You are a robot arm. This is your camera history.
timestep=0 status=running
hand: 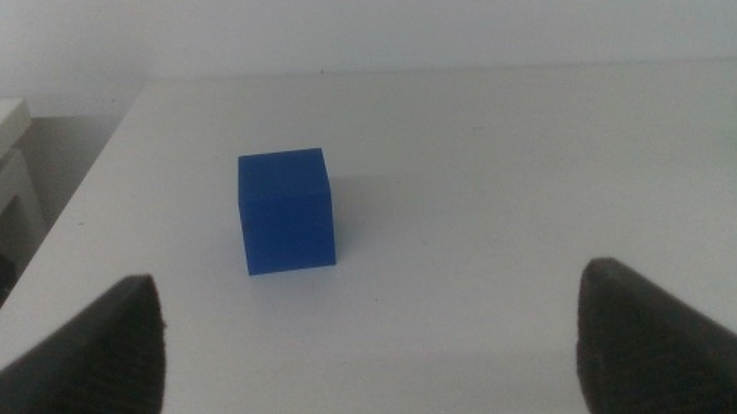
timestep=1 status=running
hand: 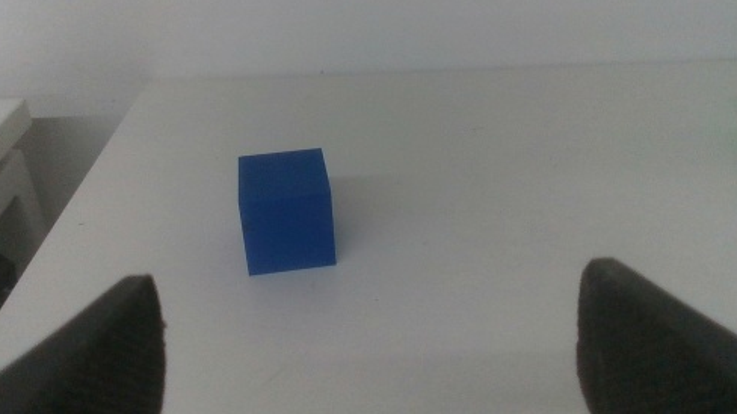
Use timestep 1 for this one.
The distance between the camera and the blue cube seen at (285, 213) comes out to 14.3 in.
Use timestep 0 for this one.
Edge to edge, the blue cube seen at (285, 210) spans 1.9 in.
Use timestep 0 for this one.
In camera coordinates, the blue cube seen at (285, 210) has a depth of 14.2 in.
